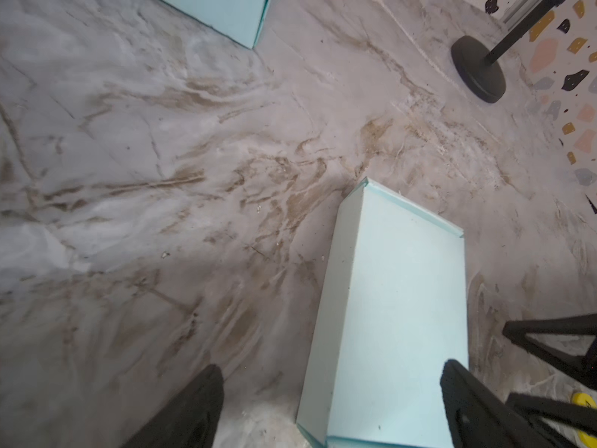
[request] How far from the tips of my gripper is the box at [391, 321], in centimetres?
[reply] Measured from the fingertips, the box at [391, 321] is 7.4cm away.
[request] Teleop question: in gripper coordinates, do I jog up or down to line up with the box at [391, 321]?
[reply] In the tool frame, pointing straight at the box at [391, 321] requires the gripper to move down.
